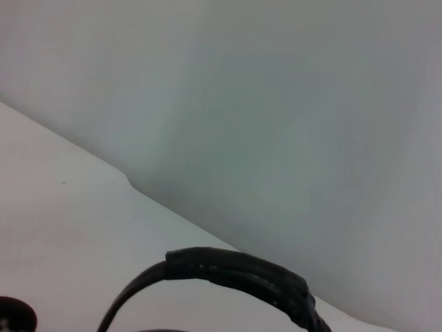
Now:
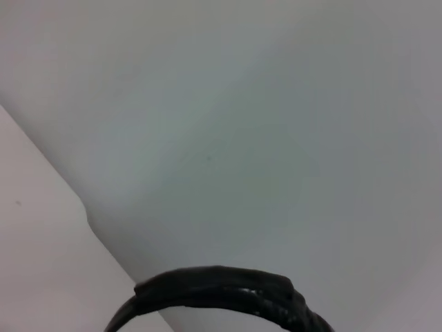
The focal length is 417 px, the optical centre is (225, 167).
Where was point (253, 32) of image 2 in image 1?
out of view
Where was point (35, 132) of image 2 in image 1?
[68, 132]
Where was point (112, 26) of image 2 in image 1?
[89, 15]
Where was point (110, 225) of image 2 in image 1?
[150, 182]
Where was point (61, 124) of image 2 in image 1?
[83, 117]
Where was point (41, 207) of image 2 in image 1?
[85, 182]
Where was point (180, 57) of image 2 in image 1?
[150, 14]
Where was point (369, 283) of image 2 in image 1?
[375, 134]
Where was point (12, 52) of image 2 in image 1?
[26, 75]
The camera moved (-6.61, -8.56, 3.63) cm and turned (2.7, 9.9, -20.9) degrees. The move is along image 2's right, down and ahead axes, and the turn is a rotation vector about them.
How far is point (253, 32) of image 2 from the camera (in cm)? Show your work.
Same point in image 1: out of view, so can't triangulate
Estimated depth ≈ 49.8 cm
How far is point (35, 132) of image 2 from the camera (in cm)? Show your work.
Same point in image 1: (68, 132)
Lens distortion: small
Corrected for the turn = (68, 132) rotated by (-2.7, -9.9, 20.9) degrees = (4, 78)
Parallax in y = 78 − 132 = -54 px
Pixels from centre = 78 − 167 = -89 px
Depth = (focal length × move down − pixels from centre × move ahead) / parallax = (417 × (-8.56) − (-89) × 3.63) / (-54) = (-3569.52 − (-323.07)) / (-54) = -3246.45 / (-54) = 60.1 cm
